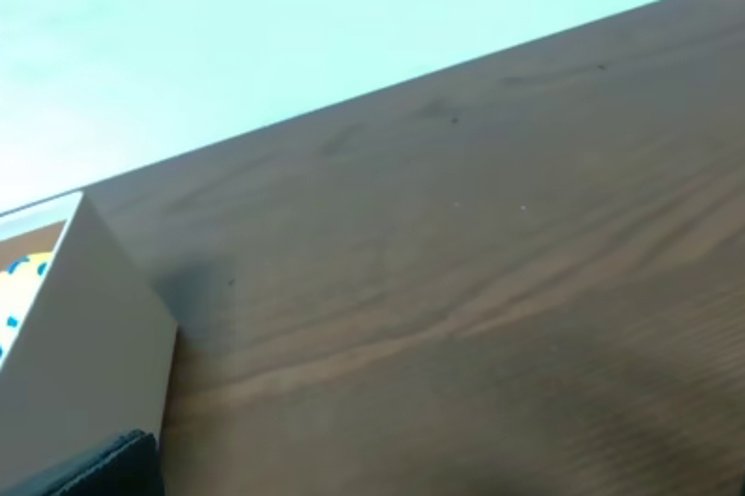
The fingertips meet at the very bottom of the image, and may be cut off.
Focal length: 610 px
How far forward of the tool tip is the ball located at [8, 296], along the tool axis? 18.0cm ahead.
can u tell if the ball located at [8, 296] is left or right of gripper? Confirmed: left.
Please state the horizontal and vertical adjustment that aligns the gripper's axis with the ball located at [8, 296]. The gripper should go 20.7cm left and 6.1cm down.
